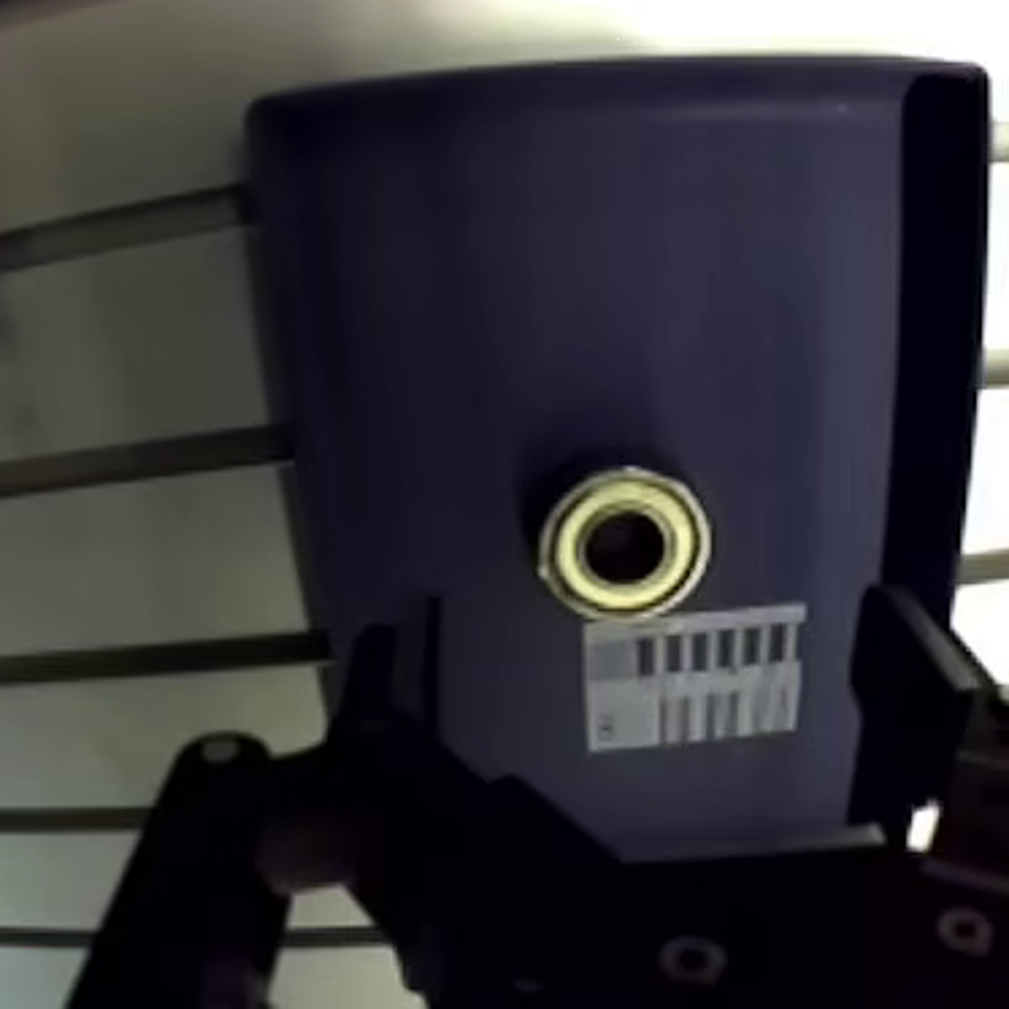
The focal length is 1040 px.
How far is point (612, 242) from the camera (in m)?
0.188
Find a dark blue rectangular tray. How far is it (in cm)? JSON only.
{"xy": [523, 288], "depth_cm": 19.2}
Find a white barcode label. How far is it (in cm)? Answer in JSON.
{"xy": [696, 674], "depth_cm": 22.9}
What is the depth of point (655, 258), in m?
0.190
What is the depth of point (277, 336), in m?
0.188
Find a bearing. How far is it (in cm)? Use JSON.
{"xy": [626, 542], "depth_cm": 21.0}
